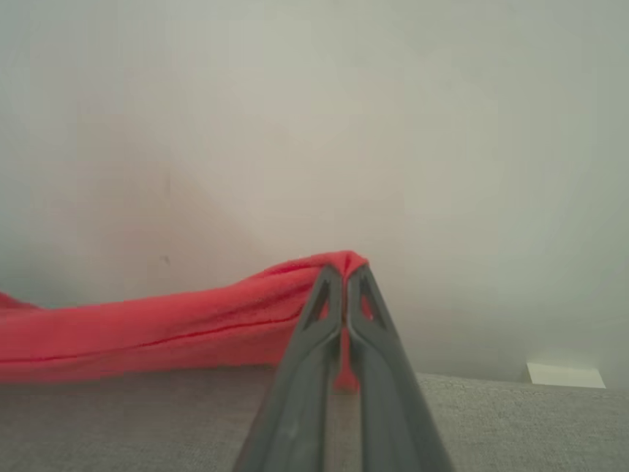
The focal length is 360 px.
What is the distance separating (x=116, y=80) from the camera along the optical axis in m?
0.266

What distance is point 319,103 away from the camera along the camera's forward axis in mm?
253

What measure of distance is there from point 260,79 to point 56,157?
7.43 inches

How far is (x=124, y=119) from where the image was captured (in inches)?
11.17

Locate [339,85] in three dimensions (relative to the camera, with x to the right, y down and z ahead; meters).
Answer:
(0.017, -0.102, 0.244)

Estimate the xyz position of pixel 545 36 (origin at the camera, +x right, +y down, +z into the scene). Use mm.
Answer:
(142, -124, 205)

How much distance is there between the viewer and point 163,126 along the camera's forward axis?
0.282m

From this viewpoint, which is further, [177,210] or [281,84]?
[177,210]

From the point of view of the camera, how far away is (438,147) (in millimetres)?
257

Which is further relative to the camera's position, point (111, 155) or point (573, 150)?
point (111, 155)

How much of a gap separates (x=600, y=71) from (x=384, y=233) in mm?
191

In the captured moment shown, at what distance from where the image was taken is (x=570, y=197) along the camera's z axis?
0.256 metres

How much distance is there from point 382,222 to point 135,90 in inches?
8.27

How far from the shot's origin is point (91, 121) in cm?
28.8

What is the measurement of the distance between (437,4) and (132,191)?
275mm

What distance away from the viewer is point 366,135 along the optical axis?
0.857ft

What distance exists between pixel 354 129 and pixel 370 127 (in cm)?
1.2

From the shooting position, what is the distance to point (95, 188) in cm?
32.7

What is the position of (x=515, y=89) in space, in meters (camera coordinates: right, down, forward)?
(0.134, -0.098, 0.225)

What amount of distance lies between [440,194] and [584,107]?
114 millimetres

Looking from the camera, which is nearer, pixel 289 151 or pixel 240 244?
pixel 289 151
